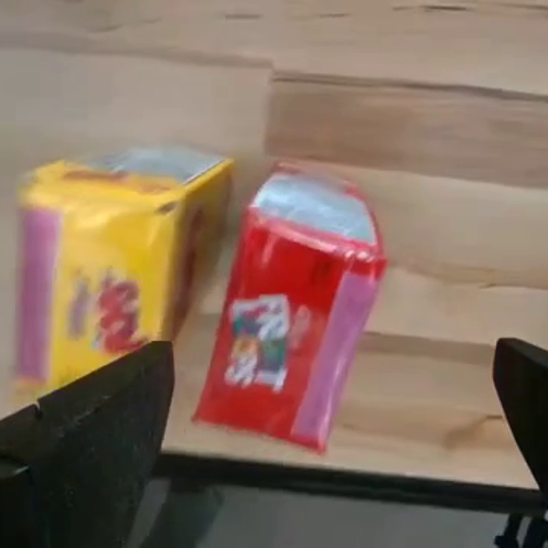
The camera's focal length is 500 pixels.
**Question:** Is the yellow box @ (108, 268) sitting left or right of the fingertips?
**Answer:** left

**Question:** How far apart sideways are the gripper tips and the red box @ (286, 308), and in what direction in millimeters?
**Answer:** 12 millimeters left

**Question:** What's the forward offset of the red box @ (286, 308) from the fingertips along the tool axis in millimeters?
**Answer:** 29 millimeters

